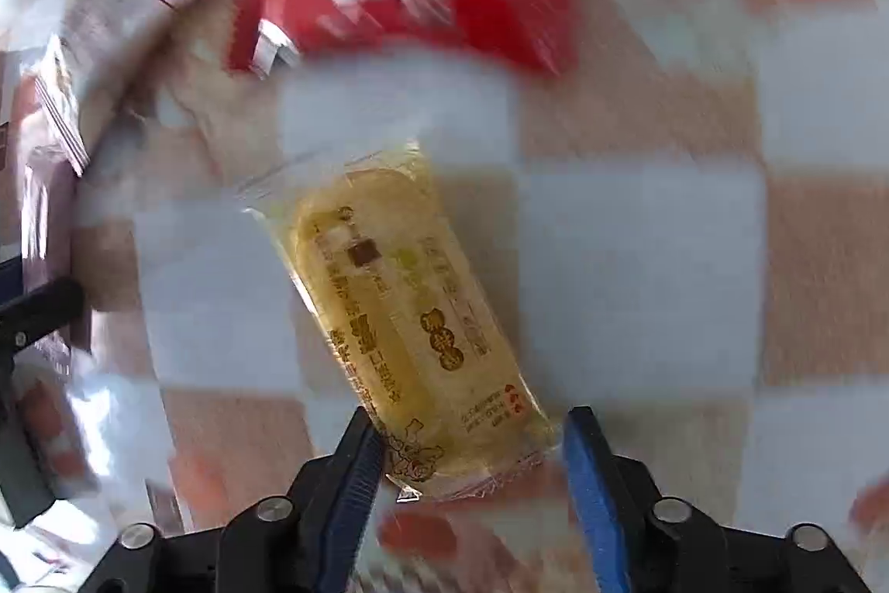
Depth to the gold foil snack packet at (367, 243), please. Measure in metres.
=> Around 0.115 m.
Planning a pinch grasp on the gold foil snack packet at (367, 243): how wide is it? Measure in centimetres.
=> Probably around 4.0 cm.
